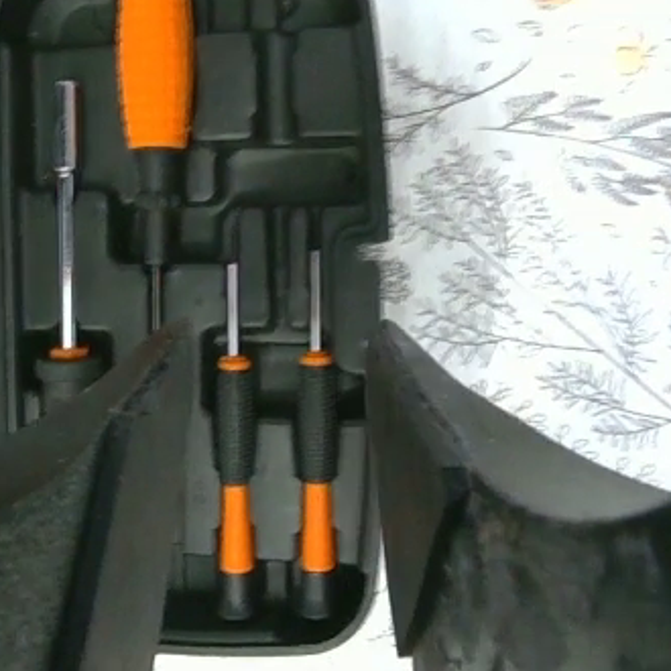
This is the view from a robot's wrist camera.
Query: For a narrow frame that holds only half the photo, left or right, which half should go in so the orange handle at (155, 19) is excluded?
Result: right
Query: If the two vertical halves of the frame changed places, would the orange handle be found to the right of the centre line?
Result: yes
